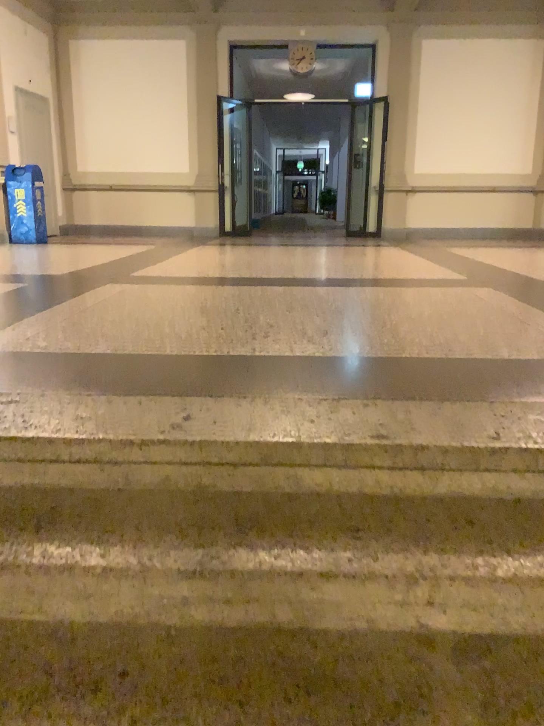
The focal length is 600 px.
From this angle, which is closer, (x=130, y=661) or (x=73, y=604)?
(x=130, y=661)

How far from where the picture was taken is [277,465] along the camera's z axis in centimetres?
157

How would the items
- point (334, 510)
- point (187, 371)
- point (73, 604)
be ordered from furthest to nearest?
point (187, 371), point (334, 510), point (73, 604)

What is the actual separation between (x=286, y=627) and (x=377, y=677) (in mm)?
222

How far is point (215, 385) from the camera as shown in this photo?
202 cm

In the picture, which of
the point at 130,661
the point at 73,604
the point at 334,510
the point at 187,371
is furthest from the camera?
the point at 187,371

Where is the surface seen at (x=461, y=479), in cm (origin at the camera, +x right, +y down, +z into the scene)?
(49, 32, 156)

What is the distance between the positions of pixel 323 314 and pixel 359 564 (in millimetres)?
1956

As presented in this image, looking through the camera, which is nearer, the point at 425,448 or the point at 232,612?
the point at 232,612

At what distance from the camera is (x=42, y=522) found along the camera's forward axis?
1.49 meters

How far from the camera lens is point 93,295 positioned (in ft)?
12.4

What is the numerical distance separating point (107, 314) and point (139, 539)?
1.93 m

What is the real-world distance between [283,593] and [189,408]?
667 mm

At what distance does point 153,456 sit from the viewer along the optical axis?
157cm

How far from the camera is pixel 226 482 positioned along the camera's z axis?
160cm

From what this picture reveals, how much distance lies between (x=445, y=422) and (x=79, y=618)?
3.52 ft

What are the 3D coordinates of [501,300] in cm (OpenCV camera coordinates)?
(142, -33, 370)

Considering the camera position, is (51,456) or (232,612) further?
(51,456)

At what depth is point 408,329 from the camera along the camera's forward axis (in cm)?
285

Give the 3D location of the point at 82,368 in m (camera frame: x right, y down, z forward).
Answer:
(-0.67, 0.05, 2.15)

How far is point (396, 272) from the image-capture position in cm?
458

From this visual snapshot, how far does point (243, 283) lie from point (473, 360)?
205 centimetres

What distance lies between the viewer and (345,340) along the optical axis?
8.54 ft
